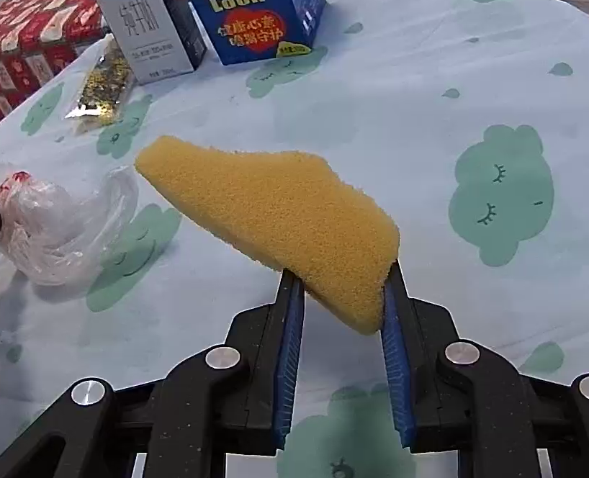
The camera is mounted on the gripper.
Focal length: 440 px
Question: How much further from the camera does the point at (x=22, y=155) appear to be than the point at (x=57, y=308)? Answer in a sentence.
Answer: Compared with the point at (x=57, y=308), the point at (x=22, y=155) is farther from the lens by 10.5cm.

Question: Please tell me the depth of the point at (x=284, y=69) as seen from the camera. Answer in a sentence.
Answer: Looking through the camera, the point at (x=284, y=69) is about 27.2cm away.

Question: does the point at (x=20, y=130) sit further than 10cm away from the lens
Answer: Yes

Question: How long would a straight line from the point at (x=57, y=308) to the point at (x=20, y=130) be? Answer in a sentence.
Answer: The point at (x=20, y=130) lies at a distance from the point at (x=57, y=308) of about 22.1cm.

